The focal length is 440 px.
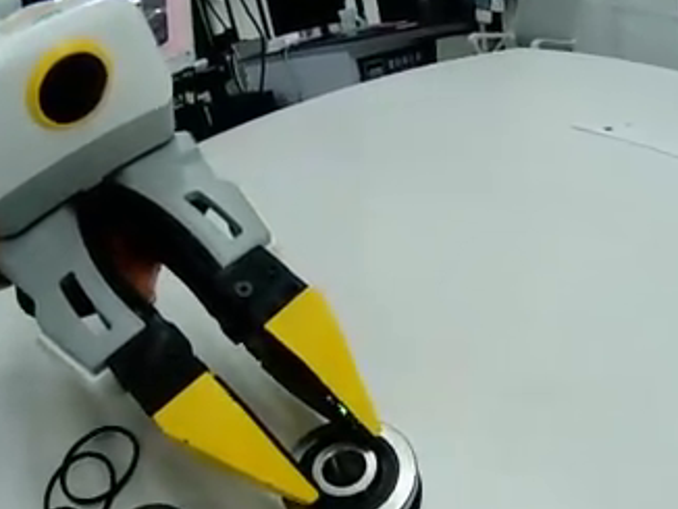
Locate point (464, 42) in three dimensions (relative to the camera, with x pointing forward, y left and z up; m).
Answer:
(2.176, -0.678, 1.196)

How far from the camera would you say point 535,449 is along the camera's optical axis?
12.5 centimetres

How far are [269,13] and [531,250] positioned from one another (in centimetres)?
271.9

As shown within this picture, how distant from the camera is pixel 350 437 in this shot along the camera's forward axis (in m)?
0.124

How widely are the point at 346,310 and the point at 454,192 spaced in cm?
13.7

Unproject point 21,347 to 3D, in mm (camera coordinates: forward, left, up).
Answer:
(260, 237, -60)

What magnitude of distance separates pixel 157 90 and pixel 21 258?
0.232 feet

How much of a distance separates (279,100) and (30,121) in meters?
2.607

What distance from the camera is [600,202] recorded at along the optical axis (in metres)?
0.254

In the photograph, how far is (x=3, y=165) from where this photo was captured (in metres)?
0.097

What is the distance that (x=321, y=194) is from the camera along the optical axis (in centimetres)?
34.3

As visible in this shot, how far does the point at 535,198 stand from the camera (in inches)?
10.70

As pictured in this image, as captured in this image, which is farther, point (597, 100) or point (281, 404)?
point (597, 100)

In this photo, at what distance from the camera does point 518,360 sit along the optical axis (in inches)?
6.32

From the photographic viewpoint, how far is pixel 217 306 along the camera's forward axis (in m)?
0.137

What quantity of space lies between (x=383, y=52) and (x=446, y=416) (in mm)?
2200

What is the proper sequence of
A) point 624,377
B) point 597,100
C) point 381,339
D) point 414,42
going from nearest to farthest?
point 624,377 < point 381,339 < point 597,100 < point 414,42

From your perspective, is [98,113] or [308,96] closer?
[98,113]

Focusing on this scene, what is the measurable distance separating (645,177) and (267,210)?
0.972ft

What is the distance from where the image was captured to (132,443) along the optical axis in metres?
0.165

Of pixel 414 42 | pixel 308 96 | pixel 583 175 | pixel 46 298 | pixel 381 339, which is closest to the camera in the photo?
pixel 46 298

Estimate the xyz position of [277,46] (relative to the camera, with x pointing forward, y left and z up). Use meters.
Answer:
(2.497, 0.373, 1.298)
